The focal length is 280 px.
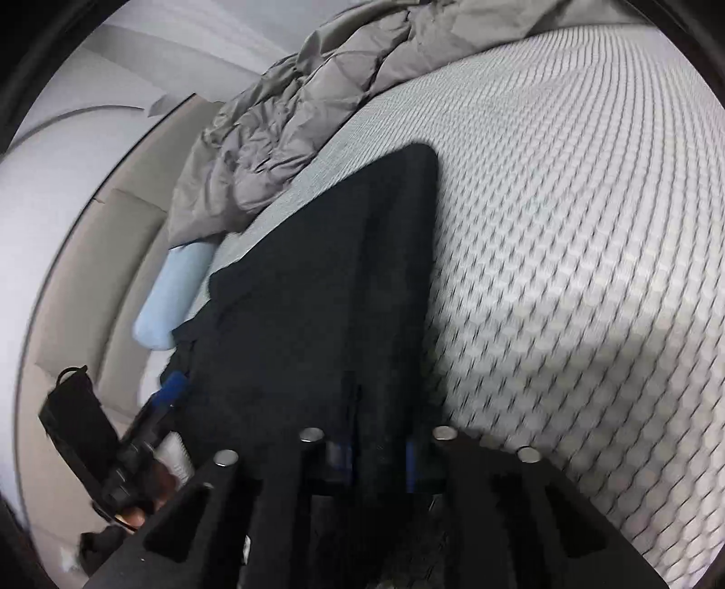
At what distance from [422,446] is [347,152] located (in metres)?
0.392

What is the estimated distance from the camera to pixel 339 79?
16.12 inches

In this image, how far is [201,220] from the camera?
70.3 centimetres

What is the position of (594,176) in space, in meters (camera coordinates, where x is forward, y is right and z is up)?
(0.102, 0.120, 0.072)

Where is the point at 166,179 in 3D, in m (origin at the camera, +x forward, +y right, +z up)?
(1.139, -1.185, 0.742)

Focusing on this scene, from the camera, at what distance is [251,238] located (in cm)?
50.9

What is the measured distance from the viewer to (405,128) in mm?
268

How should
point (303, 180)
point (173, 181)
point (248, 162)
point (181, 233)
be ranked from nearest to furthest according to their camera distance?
point (303, 180) < point (248, 162) < point (181, 233) < point (173, 181)

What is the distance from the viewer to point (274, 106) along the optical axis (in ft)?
1.963

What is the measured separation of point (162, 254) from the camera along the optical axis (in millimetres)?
1005

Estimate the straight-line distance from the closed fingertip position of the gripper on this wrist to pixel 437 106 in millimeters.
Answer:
295

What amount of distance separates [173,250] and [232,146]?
44.4cm

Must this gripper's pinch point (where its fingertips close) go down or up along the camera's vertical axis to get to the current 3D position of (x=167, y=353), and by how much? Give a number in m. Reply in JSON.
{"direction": "down", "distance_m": 0.085}

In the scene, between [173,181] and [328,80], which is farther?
[173,181]

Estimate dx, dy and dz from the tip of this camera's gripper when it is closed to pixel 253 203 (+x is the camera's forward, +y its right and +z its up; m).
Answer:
(0.393, -0.255, 0.260)

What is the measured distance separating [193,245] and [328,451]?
0.933m

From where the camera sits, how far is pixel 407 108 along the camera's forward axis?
0.299 m

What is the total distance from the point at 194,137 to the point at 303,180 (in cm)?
165.9

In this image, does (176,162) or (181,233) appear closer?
(181,233)

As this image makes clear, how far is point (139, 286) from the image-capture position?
89.4 cm

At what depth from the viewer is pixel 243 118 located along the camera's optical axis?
2.060ft

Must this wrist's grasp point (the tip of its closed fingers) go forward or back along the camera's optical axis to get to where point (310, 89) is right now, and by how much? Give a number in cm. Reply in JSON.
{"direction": "forward", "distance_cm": 31.1}

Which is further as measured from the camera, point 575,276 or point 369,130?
point 369,130

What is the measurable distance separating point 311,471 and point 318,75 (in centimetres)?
64.7

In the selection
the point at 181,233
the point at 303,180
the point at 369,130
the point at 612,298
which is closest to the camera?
the point at 612,298

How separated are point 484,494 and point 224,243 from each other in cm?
85.2

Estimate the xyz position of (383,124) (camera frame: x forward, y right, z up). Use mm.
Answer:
(323, 15, 253)
